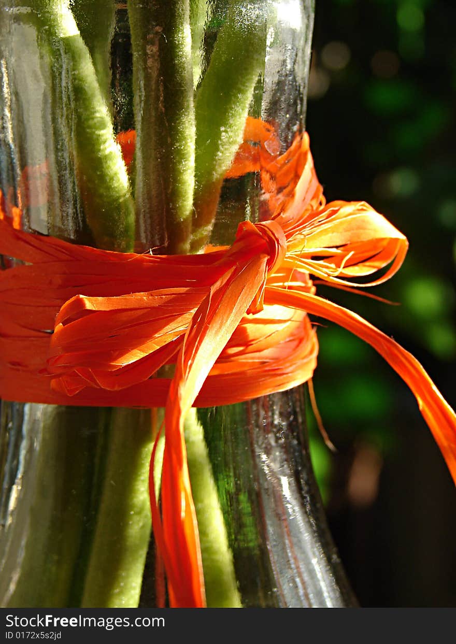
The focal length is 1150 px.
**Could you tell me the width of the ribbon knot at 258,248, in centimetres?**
~1.4 centimetres

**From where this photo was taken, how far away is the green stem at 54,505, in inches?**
~11.6 inches

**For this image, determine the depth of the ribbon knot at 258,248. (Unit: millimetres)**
~273 millimetres

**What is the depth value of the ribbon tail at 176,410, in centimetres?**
~24.9 centimetres

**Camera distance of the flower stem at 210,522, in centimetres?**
~29.0 centimetres

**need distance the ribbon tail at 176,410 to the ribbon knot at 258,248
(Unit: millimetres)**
~48 millimetres

